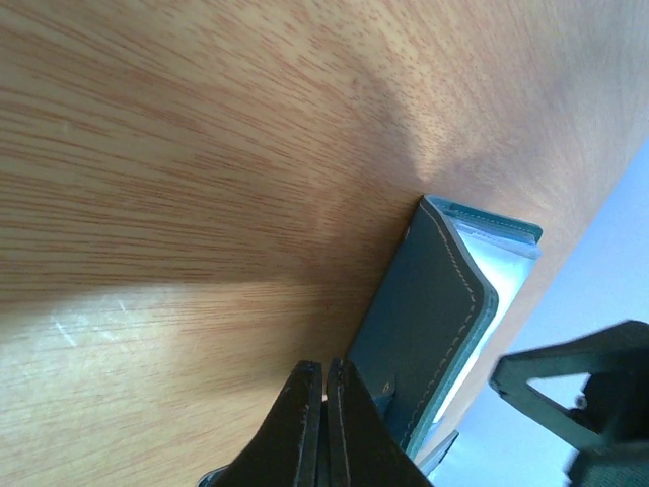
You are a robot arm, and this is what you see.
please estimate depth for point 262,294 Roughly 11.2 cm.
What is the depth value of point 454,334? Roughly 9.3 cm.
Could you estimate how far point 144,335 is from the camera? Roughly 8.9 cm.
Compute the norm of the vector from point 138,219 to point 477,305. Roughly 7.3 cm.
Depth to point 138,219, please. Roughly 7.4 cm.
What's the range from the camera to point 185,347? Roughly 10.0 cm.
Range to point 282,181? Roughly 9.6 cm.
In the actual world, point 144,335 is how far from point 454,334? Roughly 7.1 cm.
